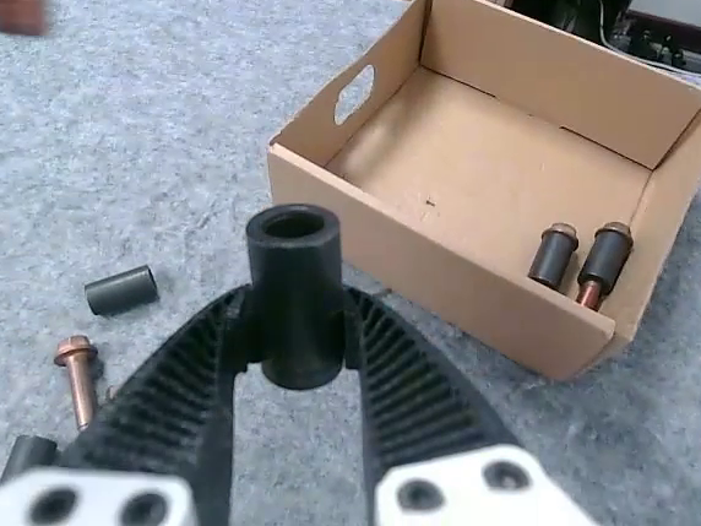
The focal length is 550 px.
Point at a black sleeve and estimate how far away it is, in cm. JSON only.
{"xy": [295, 259], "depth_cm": 11.7}
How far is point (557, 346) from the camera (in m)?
0.256
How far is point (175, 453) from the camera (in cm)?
8.5
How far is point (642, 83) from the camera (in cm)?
33.8
